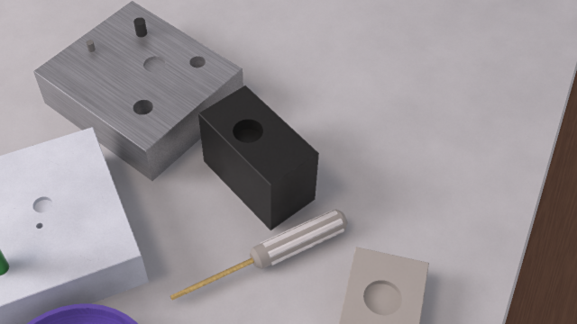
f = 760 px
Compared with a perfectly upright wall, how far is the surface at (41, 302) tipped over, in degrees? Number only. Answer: 0
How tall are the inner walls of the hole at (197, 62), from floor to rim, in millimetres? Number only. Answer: 9
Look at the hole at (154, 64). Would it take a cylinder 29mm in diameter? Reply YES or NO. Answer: NO
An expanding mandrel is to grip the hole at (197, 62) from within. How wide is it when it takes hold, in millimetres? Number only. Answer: 13
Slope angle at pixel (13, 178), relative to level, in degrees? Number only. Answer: 0
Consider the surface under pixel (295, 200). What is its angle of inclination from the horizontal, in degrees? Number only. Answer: 90
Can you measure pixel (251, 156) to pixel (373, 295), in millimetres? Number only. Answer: 123
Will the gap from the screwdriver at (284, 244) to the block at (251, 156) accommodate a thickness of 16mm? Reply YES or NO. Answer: NO
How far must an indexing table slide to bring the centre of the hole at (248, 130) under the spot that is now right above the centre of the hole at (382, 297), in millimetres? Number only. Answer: 142
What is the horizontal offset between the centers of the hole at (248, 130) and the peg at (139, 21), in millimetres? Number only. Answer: 146
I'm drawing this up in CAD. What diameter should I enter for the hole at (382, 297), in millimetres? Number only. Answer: 25
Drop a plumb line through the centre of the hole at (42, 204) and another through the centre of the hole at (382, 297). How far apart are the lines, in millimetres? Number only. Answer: 235
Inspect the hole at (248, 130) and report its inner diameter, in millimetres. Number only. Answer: 21
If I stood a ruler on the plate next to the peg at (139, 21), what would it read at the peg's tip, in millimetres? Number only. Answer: 13
